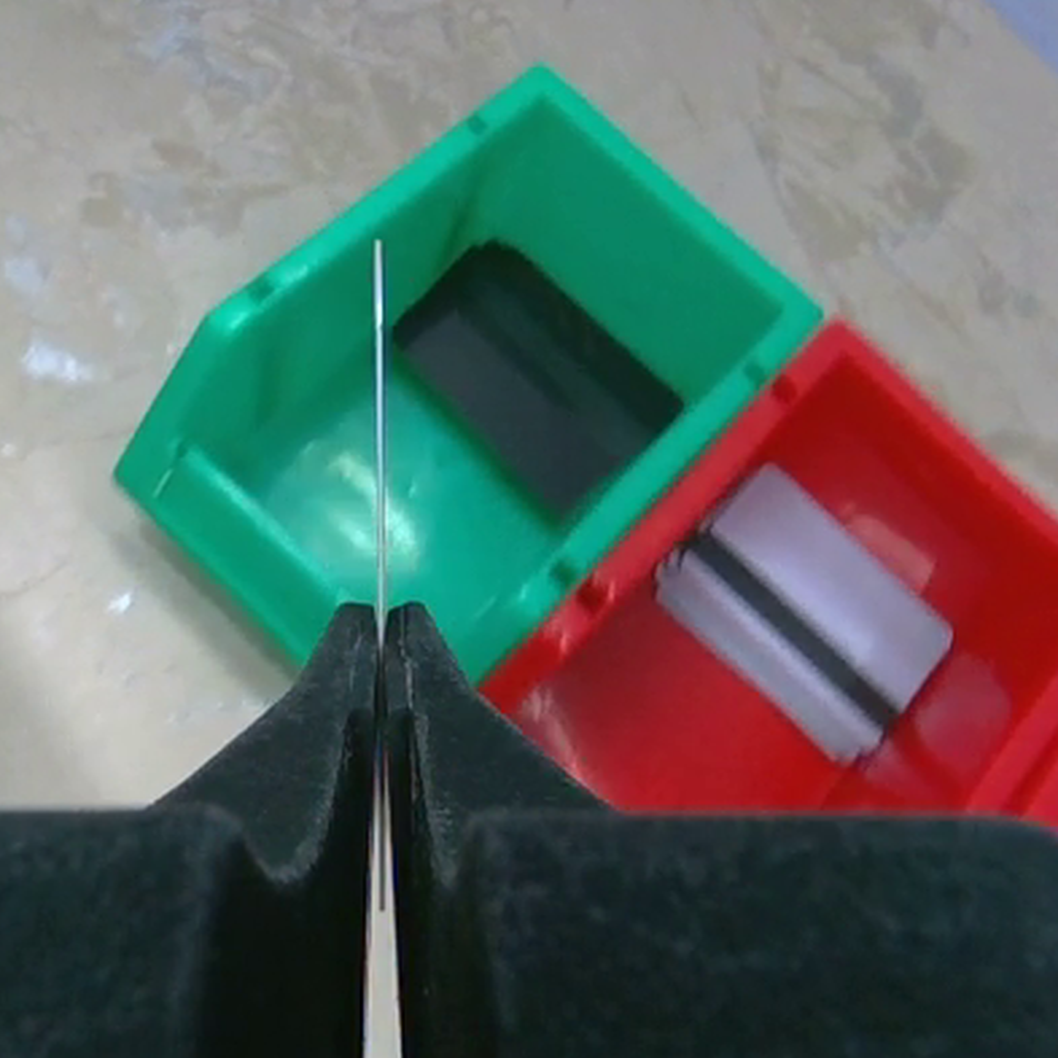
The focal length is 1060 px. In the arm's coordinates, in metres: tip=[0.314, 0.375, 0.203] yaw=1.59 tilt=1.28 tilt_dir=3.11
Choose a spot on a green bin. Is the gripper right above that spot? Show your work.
Green bin: at (249, 456)
Spot straight below the gripper: (295, 793)
Error right in the picture ~ -0.019 m
Error up in the picture ~ 0.108 m
Picture right, in the arm's axes = (cos(yaw), sin(yaw)) = (cos(1.59), sin(1.59)) = (-0.019, 1.000)
Picture up, in the arm's axes = (-sin(yaw), cos(yaw)) = (-1.000, -0.019)
Move = error right * picture right + error up * picture up = -0.019 * (-0.019, 1.000) + 0.108 * (-1.000, -0.019) = (-0.108, -0.021) m
Goal = tip + move = (0.314, 0.375) + (-0.108, -0.021) = (0.206, 0.354) m
Distance to move = sqrt((-0.108)**2 + (-0.021)**2) = 0.110 m
Lined up (within 0.02 m)? 0.110 >= 0.02, so no
